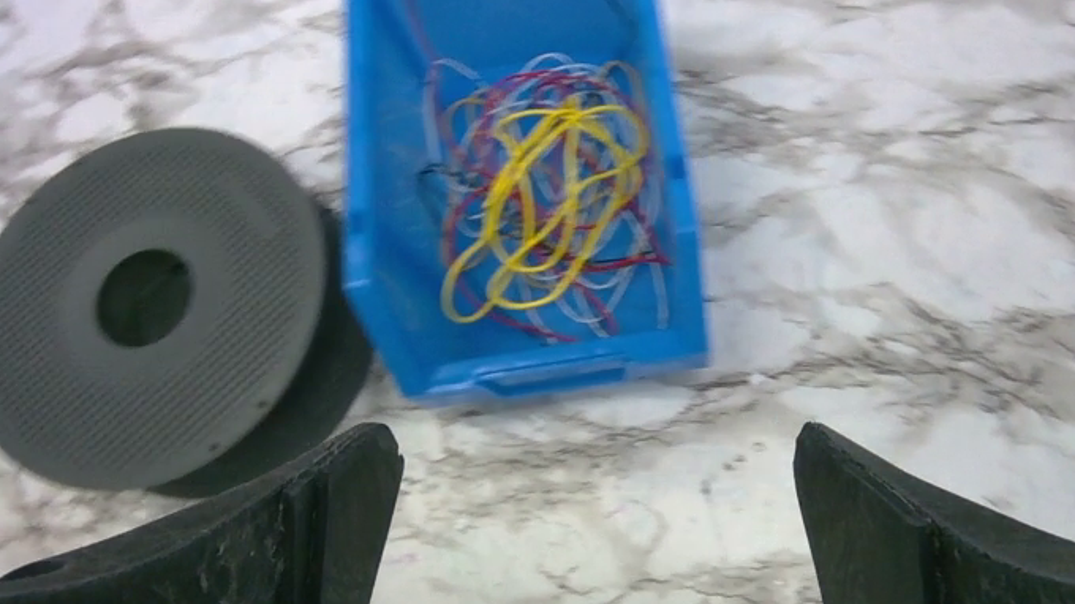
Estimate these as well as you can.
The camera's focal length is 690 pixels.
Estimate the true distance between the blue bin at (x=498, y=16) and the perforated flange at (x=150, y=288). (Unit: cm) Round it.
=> Approx. 25 centimetres
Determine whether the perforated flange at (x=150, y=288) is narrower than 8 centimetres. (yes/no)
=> No
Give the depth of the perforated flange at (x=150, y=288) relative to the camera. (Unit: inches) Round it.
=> Approx. 14 inches
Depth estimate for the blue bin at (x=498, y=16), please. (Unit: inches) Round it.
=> Approx. 16 inches
